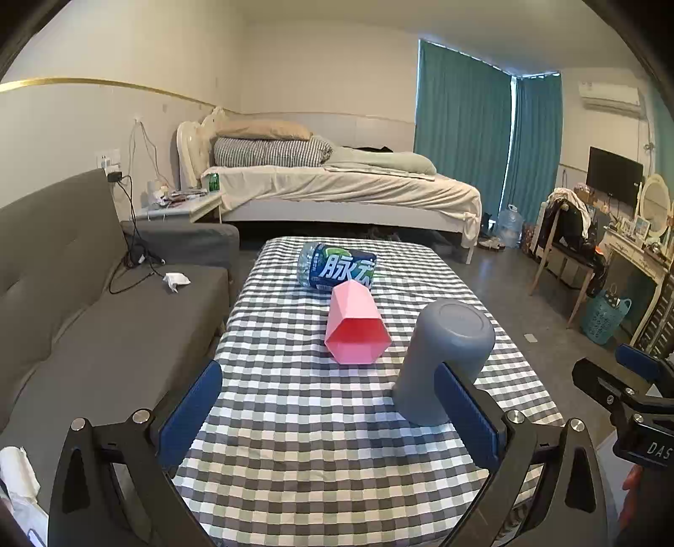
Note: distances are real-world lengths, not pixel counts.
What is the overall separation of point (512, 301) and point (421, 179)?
1.03 m

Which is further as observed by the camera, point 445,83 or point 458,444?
point 445,83

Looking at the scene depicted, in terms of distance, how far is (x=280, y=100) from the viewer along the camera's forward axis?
8.003 feet

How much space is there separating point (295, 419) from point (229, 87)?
3.00m

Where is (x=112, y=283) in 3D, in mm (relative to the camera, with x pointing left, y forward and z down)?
(818, 738, -17)

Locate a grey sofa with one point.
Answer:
(76,312)

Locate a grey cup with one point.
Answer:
[442, 356]

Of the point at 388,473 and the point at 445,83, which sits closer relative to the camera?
the point at 388,473

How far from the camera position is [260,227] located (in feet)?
6.33

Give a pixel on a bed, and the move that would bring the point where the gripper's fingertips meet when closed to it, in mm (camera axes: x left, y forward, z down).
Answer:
[337,185], offset (-66, 1431, -685)

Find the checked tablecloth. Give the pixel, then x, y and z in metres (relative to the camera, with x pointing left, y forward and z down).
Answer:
(320,421), at (0.006, 0.208, 0.118)

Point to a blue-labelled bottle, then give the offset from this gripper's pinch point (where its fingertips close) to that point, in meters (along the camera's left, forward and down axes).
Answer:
(337, 267), offset (-0.015, 0.232, -0.063)

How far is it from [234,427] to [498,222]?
3296 mm

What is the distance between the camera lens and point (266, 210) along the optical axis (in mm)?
1586

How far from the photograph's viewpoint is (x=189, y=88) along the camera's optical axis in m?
1.27

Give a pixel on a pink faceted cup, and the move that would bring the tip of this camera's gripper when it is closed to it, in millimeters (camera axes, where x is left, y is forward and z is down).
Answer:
(356, 328), offset (-29, 120, 5)

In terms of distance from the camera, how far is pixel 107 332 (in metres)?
0.52

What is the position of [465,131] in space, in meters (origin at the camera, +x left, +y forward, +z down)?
(-1.862, 2.664, -2.114)

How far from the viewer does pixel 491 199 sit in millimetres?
3128

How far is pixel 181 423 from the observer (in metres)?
0.07

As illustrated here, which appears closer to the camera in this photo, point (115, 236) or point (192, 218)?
point (115, 236)

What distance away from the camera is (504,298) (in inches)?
55.86

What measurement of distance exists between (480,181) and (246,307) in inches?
151.16
